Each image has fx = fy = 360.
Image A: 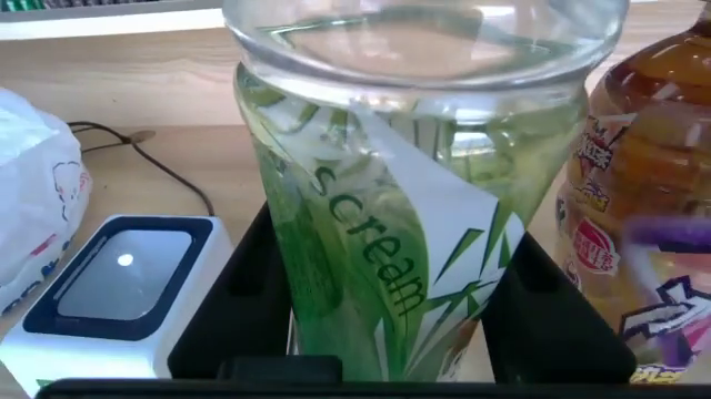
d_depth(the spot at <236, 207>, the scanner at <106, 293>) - 16.3 cm
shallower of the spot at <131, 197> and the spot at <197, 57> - the spot at <131, 197>
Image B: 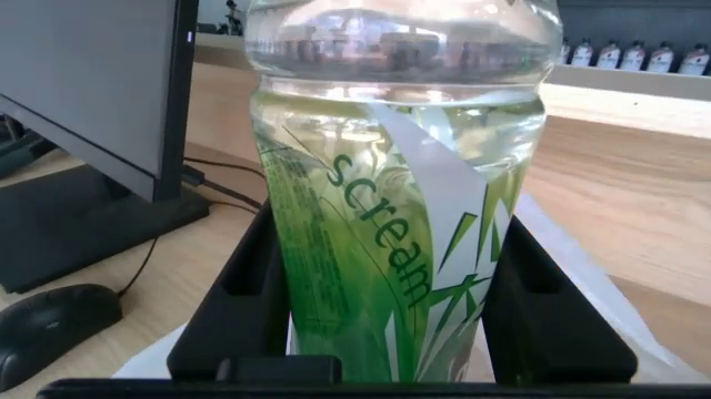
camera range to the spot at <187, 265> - 29.8 cm
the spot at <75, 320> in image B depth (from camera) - 22.5 cm
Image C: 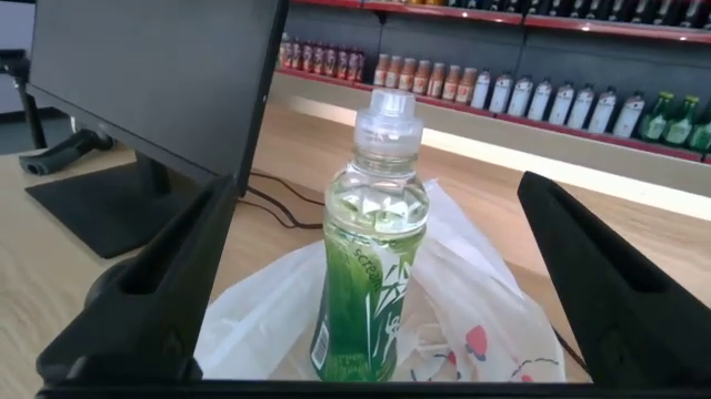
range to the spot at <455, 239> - 25.8 cm
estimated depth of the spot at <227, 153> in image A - 44.7 cm
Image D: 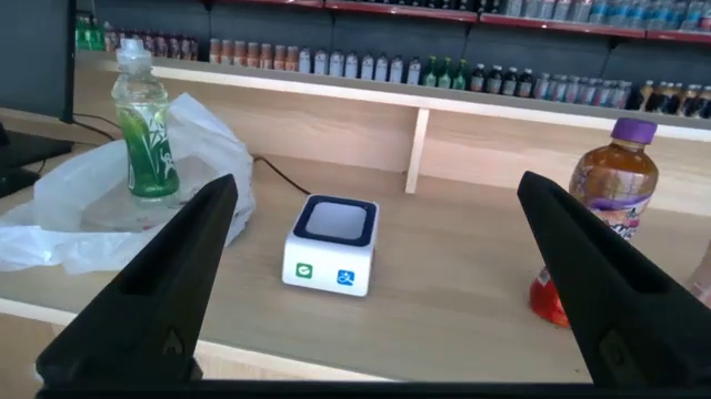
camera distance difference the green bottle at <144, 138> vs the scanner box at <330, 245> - 11.0 cm
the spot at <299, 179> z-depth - 63.5 cm
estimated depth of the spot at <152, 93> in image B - 19.1 cm
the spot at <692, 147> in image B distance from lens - 23.8 cm
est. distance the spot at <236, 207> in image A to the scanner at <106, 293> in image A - 16.9 cm
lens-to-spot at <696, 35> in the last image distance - 162.0 cm
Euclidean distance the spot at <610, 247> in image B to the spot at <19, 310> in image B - 42.0 cm
